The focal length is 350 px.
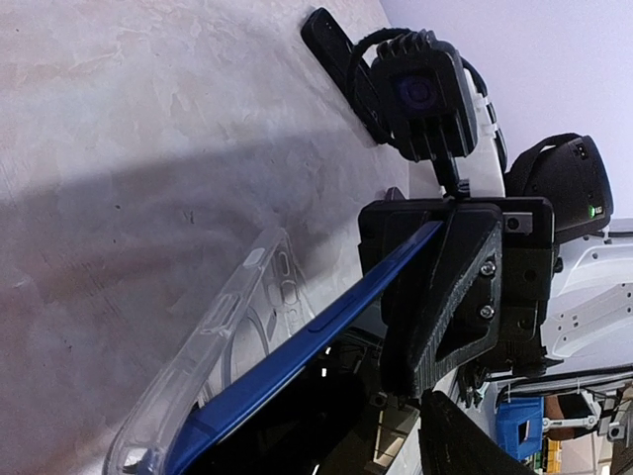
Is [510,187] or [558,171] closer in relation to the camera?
[558,171]

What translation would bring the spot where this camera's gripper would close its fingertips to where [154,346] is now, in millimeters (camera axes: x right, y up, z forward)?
(-66, 7, 31)

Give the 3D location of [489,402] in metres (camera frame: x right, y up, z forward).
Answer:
(0.362, -0.345, 0.621)

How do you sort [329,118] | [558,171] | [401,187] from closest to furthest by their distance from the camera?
1. [558,171]
2. [329,118]
3. [401,187]

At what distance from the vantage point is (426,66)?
116 mm

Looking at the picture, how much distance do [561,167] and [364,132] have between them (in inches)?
7.86

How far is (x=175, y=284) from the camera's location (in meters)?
0.140

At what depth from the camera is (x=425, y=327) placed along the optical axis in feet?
0.339

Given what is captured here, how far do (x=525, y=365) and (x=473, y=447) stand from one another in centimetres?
50.4

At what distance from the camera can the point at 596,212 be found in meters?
0.164

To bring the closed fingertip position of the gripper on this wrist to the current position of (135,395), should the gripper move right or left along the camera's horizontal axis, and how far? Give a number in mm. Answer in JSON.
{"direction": "left", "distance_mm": 71}

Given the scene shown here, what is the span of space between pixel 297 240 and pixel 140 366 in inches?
4.80

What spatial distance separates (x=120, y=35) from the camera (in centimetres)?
13.0

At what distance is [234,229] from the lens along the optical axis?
0.572 feet

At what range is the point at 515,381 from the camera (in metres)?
0.709

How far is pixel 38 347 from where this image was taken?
87mm

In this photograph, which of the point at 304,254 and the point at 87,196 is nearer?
the point at 87,196

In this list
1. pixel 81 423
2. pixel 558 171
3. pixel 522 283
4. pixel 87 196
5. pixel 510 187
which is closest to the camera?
pixel 81 423

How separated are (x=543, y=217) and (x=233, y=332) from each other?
0.153 m

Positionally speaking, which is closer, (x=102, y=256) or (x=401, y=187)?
(x=102, y=256)

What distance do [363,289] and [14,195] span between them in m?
0.120

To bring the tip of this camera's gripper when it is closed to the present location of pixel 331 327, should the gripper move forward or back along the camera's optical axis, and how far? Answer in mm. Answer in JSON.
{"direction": "back", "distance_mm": 19}

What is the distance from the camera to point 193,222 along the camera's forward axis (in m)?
0.154

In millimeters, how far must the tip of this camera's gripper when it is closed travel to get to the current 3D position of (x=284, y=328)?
95

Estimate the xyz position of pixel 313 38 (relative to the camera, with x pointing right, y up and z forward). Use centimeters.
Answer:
(-0.4, 17.6, 27.4)

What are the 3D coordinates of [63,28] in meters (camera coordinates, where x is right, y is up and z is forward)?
(-0.111, 0.092, 0.105)

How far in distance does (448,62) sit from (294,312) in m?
0.151
